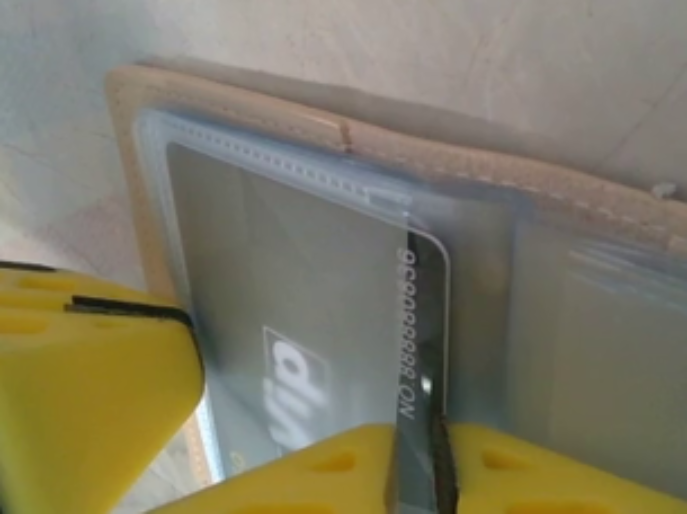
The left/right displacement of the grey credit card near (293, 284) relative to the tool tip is 2 cm left.
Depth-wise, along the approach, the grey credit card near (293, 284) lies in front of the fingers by 2 cm.
